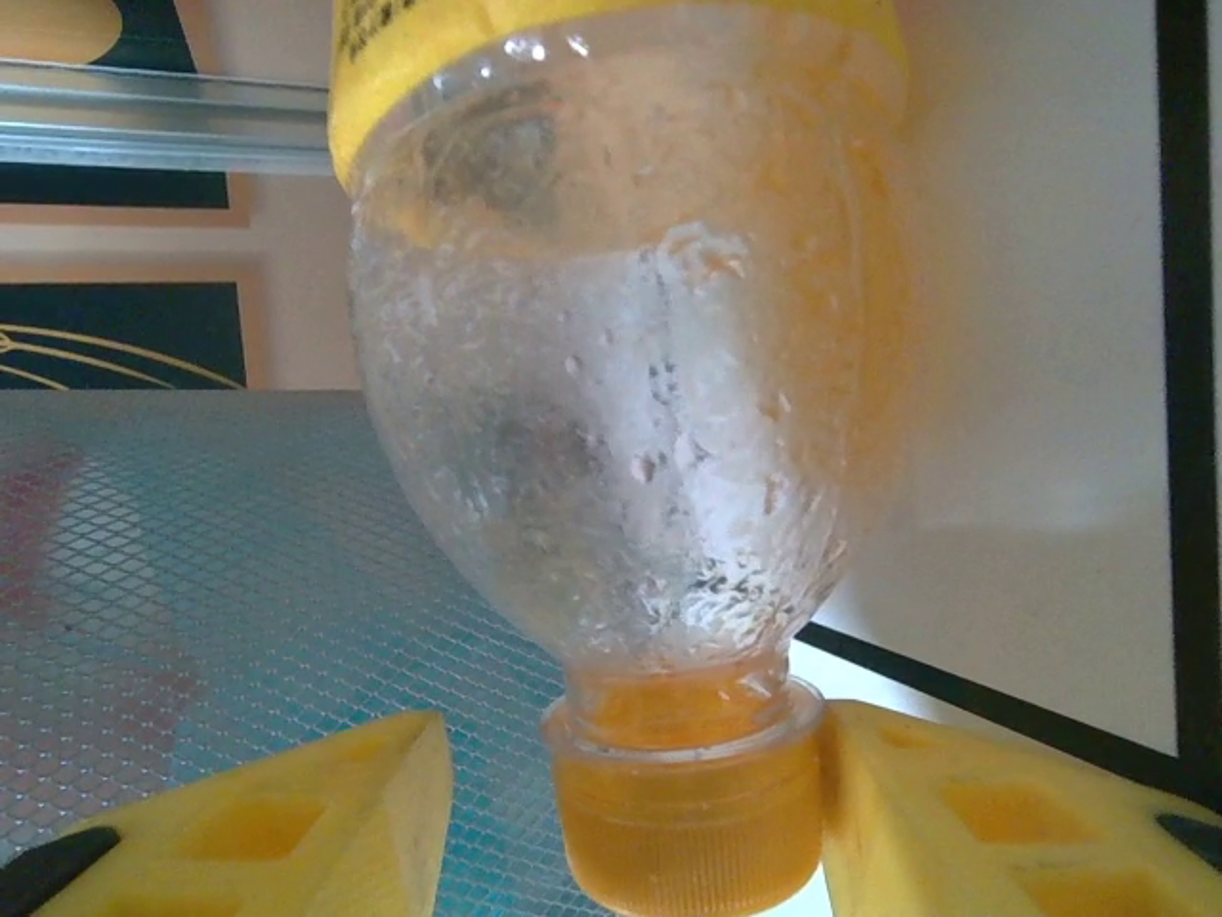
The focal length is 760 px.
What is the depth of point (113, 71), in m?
0.410
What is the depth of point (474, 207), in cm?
7.0
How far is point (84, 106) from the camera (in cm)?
41.4
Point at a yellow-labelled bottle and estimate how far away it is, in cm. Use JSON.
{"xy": [611, 384], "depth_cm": 6.8}
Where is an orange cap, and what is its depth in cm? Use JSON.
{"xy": [686, 810], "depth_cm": 7.6}
